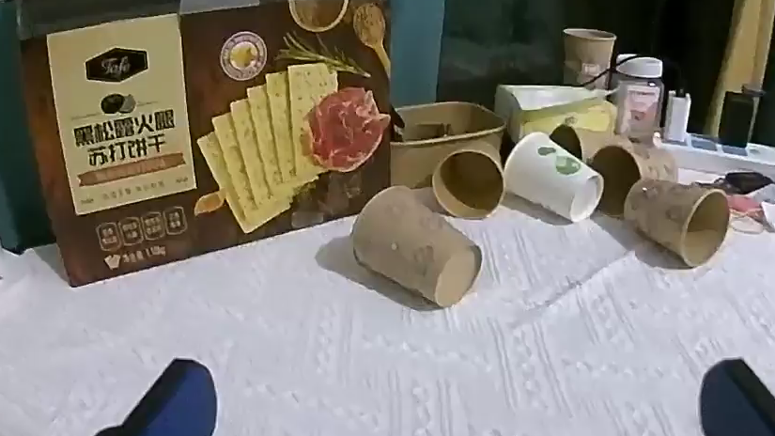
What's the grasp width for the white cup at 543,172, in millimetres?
60mm or so.
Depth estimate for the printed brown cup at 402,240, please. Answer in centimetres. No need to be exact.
The camera is 43cm from the printed brown cup at 402,240.
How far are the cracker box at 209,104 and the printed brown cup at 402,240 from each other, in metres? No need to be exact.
Around 0.20m.
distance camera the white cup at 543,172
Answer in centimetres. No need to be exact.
The camera is 56cm from the white cup at 543,172.
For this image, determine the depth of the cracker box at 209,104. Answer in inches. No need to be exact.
Close to 18in.
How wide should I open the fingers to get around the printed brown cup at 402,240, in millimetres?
It measures about 61mm.
